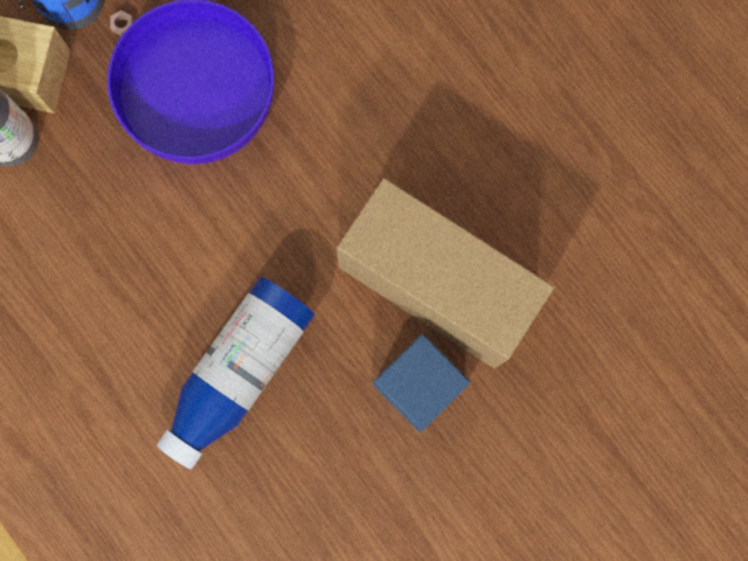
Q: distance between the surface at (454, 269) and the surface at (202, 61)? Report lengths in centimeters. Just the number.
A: 26.3
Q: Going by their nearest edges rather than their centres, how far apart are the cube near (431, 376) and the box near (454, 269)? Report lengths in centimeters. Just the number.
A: 1.2
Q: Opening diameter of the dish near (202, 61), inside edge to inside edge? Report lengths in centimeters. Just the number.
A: 11.8
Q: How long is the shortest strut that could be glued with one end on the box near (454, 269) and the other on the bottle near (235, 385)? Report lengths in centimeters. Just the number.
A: 4.1
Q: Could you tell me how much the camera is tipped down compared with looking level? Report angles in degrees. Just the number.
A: 81
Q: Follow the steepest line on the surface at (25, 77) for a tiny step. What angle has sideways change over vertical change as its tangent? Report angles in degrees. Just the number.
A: 90
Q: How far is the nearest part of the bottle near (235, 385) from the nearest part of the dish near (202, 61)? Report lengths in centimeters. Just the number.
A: 9.4
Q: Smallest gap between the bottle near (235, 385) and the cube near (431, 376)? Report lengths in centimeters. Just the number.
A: 6.2
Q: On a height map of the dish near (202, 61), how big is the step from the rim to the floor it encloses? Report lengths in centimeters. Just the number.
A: 2.6
